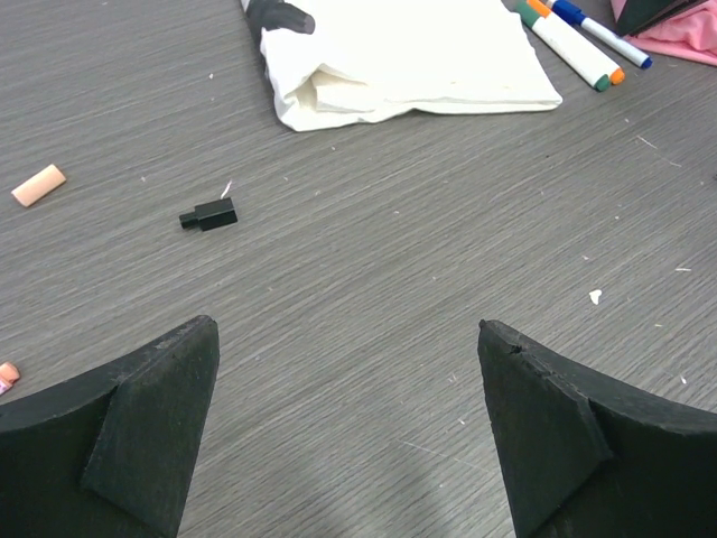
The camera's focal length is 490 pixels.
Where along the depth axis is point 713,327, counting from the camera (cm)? 28.0 cm
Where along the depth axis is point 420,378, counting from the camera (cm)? 25.6 cm
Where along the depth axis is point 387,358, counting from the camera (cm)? 26.1 cm
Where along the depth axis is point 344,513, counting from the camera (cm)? 22.0 cm
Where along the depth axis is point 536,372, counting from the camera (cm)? 10.3 cm
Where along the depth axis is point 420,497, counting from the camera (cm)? 22.5 cm
